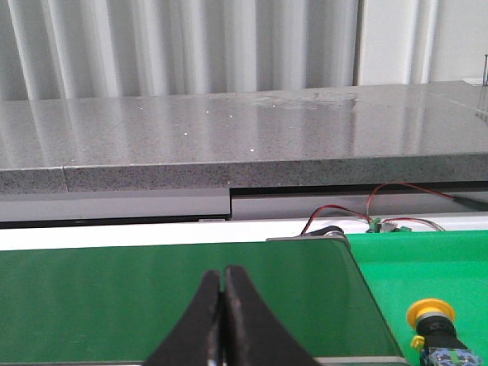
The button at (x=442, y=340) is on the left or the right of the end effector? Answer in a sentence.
The side of the gripper that the button at (x=442, y=340) is on is the right.
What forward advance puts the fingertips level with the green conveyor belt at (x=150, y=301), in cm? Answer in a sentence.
The gripper's remaining advance to be level with the green conveyor belt at (x=150, y=301) is 17.3 centimetres.
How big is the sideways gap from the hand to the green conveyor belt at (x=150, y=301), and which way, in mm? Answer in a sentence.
The lateral move that lines the hand up with the green conveyor belt at (x=150, y=301) is 60 millimetres to the left.
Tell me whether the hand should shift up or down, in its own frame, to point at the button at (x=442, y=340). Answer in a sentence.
In the gripper's own frame, the vertical direction toward the button at (x=442, y=340) is down.
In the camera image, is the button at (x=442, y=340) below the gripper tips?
Yes.
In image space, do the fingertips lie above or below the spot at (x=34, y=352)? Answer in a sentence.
In the shot, the fingertips are above the spot at (x=34, y=352).
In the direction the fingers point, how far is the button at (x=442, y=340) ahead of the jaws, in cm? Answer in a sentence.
Along the tool axis, the button at (x=442, y=340) sits beyond the tool tip by 16.7 centimetres.
